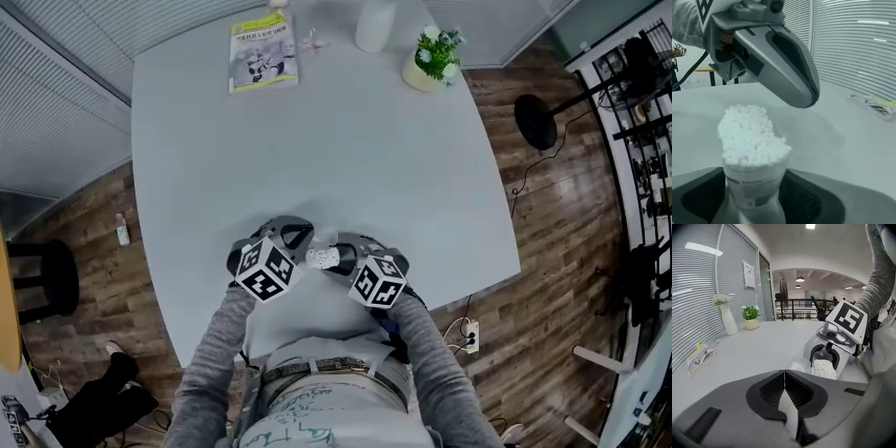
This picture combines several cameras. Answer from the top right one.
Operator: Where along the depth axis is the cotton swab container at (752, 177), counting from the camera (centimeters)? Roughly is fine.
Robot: ~7 centimeters
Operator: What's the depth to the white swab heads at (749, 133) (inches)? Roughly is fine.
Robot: ~4 inches
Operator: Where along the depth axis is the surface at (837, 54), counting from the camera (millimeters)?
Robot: ~812 millimeters
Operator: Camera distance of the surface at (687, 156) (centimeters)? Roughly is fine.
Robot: ~11 centimeters
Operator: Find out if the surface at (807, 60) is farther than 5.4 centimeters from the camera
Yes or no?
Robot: Yes
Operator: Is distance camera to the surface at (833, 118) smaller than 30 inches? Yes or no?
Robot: Yes
